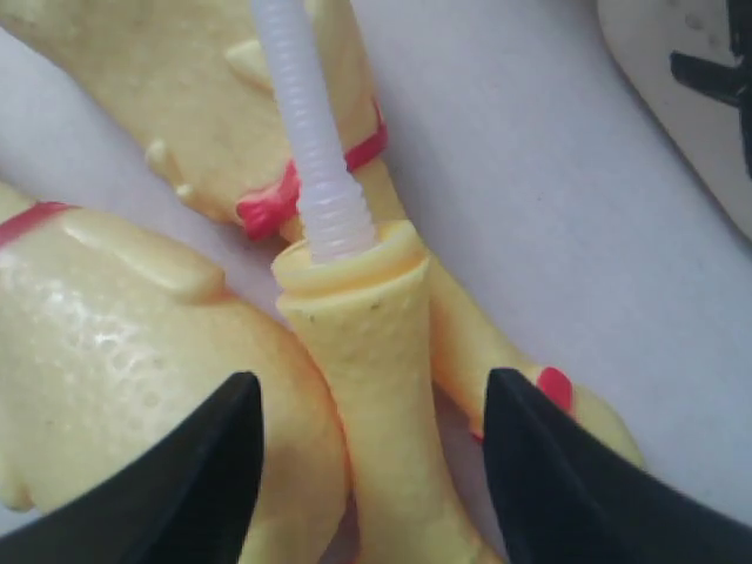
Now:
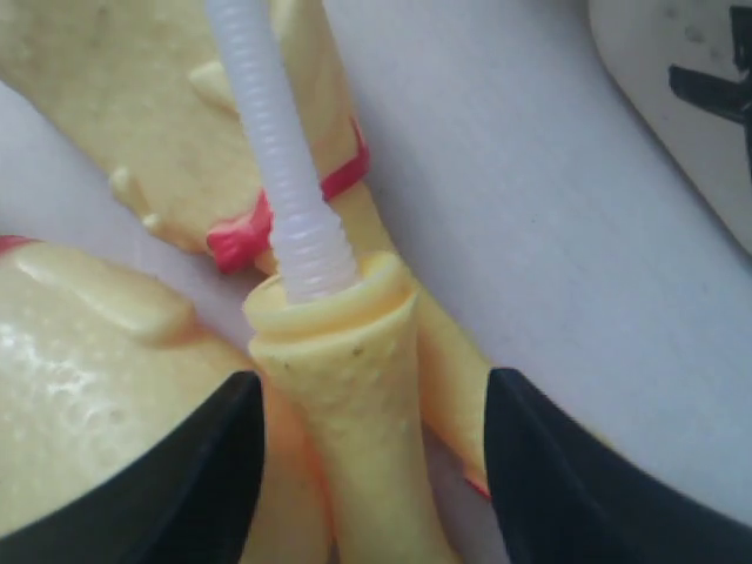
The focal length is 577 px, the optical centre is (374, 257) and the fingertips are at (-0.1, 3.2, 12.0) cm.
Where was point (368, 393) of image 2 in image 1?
[384, 345]
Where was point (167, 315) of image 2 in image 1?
[201, 276]
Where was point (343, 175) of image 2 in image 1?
[364, 150]
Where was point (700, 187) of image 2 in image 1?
[699, 169]
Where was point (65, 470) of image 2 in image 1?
[112, 410]
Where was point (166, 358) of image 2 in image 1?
[201, 315]
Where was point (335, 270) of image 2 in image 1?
[357, 233]
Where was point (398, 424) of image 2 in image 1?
[411, 376]
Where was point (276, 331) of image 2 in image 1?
[302, 288]
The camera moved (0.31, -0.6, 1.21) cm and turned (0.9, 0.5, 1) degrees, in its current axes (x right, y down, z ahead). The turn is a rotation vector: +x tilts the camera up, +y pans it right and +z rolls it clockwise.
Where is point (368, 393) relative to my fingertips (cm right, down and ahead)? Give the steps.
Match in image 1: (384, 345)
Lens distortion: small
Corrected for the turn = (384, 345) rotated by (-0.9, -0.5, -1) degrees = (381, 354)
Shift in y = 354 - 393 = -39 px
Pixels from centre = 354 - 257 = 97 px
Depth = (focal length * move down - pixels from centre * move ahead) / shift = (577 * (-0.6) - 97 * 1.21) / (-39) = (-346.2 - 117.37) / (-39) = -463.57 / (-39) = 11.9 cm
Right of the camera = (x - centre x) * depth / focal length = (368 - 374) * 11.9 / 577 = -0.1 cm
Down from the camera = (y - centre y) * depth / focal length = (393 - 257) * 11.9 / 577 = 2.8 cm
From the fingertips = (right, down, depth) - fingertips = (-0.1, 2.8, 11.9) - (-0.1, 3.2, 12.0) = (0.0, -0.4, -0.1) cm
Between the fingers? yes
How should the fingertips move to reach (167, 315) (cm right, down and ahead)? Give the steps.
Match in image 1: (201, 276)
Lens distortion: small
Corrected for the turn = (201, 276) rotated by (-0.9, -0.5, -1) degrees = (196, 288)
Shift in x = 196 - 167 = 29 px
Pixels from centre = 196 - 374 = -178 px
Depth = (focal length * move right - pixels from centre * move ahead) / shift = (577 * 0.31 - (-178) * 1.21) / 29 = (178.87 - (-215.38)) / 29 = 394.25 / 29 = 13.6 cm
Right of the camera = (x - centre x) * depth / focal length = (167 - 374) * 13.6 / 577 = -4.9 cm
Down from the camera = (y - centre y) * depth / focal length = (315 - 257) * 13.6 / 577 = 1.4 cm
From the fingertips = (right, down, depth) - fingertips = (-4.9, 1.4, 13.6) - (-0.1, 3.2, 12.0) = (-4.8, -1.8, 1.6) cm
Between the fingers? no
